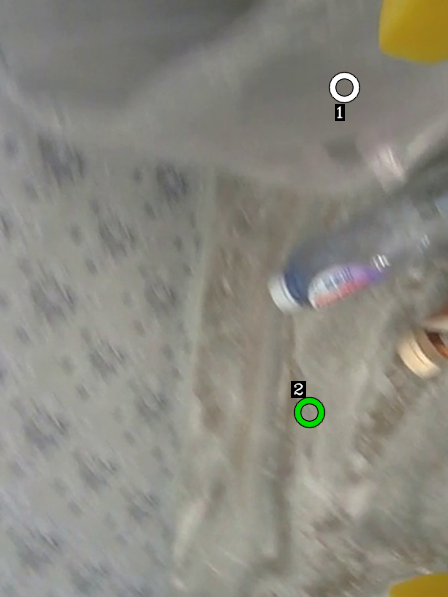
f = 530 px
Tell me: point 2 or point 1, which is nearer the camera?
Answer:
Point 1
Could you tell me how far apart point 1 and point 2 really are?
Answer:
342 mm
